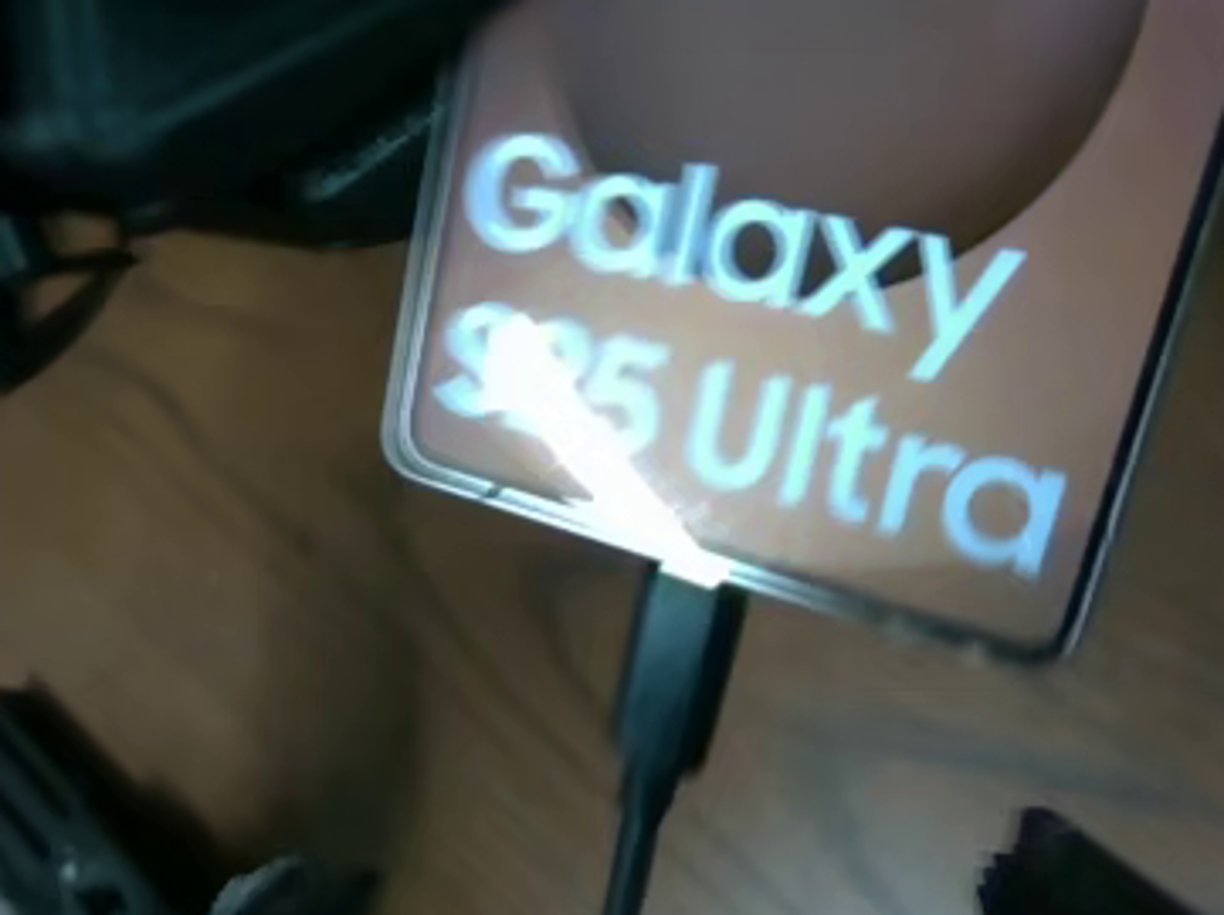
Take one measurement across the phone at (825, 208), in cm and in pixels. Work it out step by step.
Actual span ≈ 7.7 cm
Edge pixels: (448, 115), (1179, 296)
Apparent span = √((1179 - 448)² + (296 - 115)²) = 753 px
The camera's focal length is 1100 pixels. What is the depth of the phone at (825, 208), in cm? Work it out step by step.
Depth = focal length × actual span / apparent span = 1100 × 7.7 / 753 = 11.2 cm
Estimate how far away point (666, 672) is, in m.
0.128
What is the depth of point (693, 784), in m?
0.329
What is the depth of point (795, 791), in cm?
31.3
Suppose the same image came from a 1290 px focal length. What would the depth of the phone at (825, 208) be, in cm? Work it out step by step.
Depth = focal length × actual span / apparent span = 1290 × 7.7 / 753 = 13.2 cm
